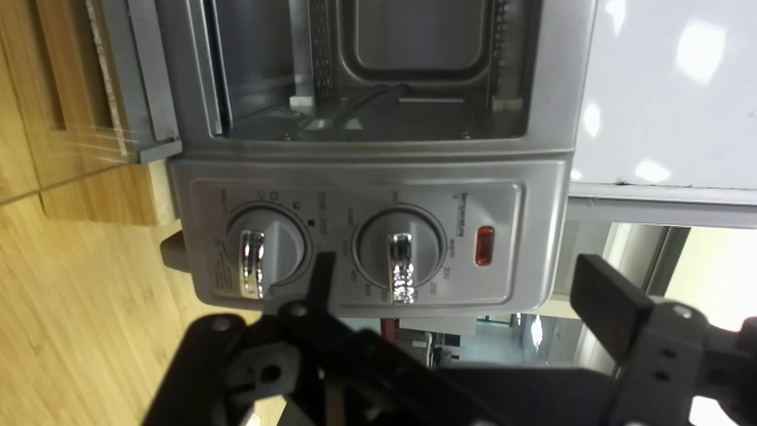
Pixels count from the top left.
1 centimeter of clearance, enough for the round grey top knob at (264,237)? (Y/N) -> N
